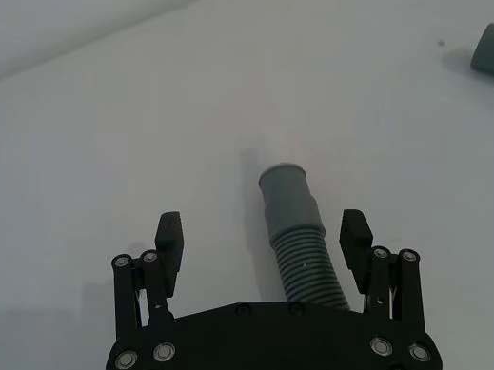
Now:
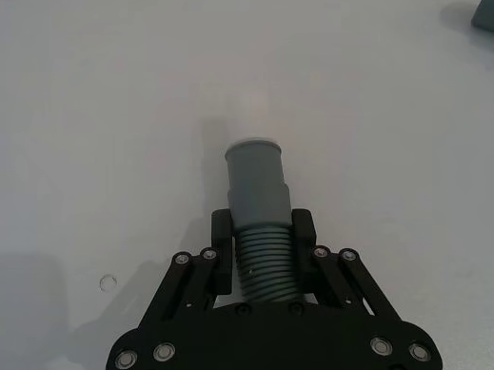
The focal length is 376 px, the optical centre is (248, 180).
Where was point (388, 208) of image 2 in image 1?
[400, 229]
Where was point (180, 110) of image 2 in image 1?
[211, 149]
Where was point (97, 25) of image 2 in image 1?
[140, 80]
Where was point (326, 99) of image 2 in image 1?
[341, 136]
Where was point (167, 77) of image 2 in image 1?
[200, 121]
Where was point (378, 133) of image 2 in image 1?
[388, 164]
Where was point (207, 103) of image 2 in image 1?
[235, 142]
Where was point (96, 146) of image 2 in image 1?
[138, 180]
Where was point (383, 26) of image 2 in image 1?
[390, 72]
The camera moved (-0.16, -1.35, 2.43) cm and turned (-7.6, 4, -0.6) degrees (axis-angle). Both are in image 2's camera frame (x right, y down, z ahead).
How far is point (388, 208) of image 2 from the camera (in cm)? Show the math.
Match in image 1: (400, 229)
Lens distortion: small
Corrected for the turn = (400, 229) rotated by (7.6, -4, 0.6) degrees = (369, 180)
Parallax in y = 180 - 208 = -28 px
Pixels from centre = 180 - 180 = 0 px
Depth = (focal length · move down - pixels from centre · move ahead) / parallax = (376 · (-1.35) - 0 · 2.43) / (-28) = (-507.6 - 0) / (-28) = -507.6 / (-28) = 18.1 cm
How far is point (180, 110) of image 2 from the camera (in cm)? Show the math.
Match in image 1: (211, 149)
Lens distortion: small
Corrected for the turn = (211, 149) rotated by (7.6, -4, 0.6) degrees = (184, 97)
Parallax in y = 97 - 110 = -13 px
Pixels from centre = 97 - 180 = -83 px
Depth = (focal length · move down - pixels from centre · move ahead) / parallax = (376 · (-1.35) - (-83) · 2.43) / (-13) = (-507.6 - (-201.69)) / (-13) = -305.91 / (-13) = 23.5 cm
